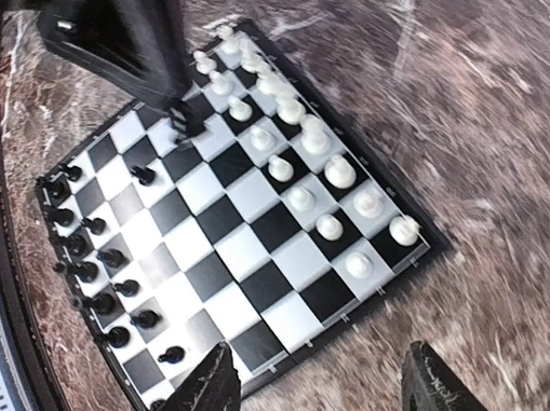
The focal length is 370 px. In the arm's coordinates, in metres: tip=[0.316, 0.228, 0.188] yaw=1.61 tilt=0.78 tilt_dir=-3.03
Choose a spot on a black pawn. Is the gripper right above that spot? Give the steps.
Black pawn: pixel (146, 175)
Going straight down, the gripper lands at: (339, 322)
Error right in the picture ≈ -0.159 m
Error up in the picture ≈ 0.113 m
Picture right, in the arm's axes = (cos(yaw), sin(yaw)) = (cos(1.61), sin(1.61)) = (-0.039, 0.999)
Picture up, in the arm's axes = (-sin(yaw), cos(yaw)) = (-0.999, -0.039)
Move = error right · picture right + error up · picture up = -0.159 · (-0.039, 0.999) + 0.113 · (-0.999, -0.039) = (-0.107, -0.163) m
New position = tip + move = (0.316, 0.228) + (-0.107, -0.163) = (0.209, 0.065) m
Distance to move = √((-0.107)² + (-0.163)²) = 0.195 m
Lined up (within 0.02 m)? 0.195 ≥ 0.02, so no
